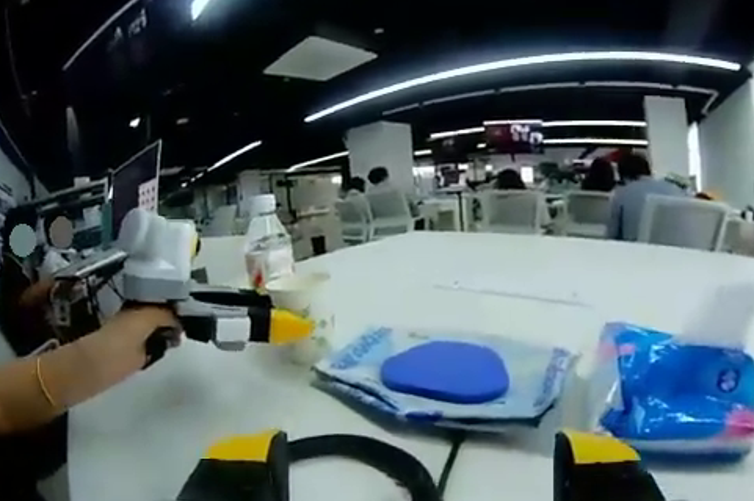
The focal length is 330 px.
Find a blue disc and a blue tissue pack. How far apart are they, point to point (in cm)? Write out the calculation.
Blue disc: at (441, 370), depth ≈ 27.2 cm
Blue tissue pack: at (671, 396), depth ≈ 15.7 cm
Offset across the image ≈ 14.1 cm
Depth offset = 27.2 - 15.7 = 11.5 cm
Straight-line distance = sqrt(offset across the image^2 + depth offset^2) = sqrt(14.1^2 + 11.5^2) = 18.2 cm
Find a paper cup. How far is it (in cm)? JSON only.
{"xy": [298, 291], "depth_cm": 31.4}
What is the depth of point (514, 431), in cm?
21.3
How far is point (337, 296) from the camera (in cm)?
55.8
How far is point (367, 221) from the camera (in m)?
3.497
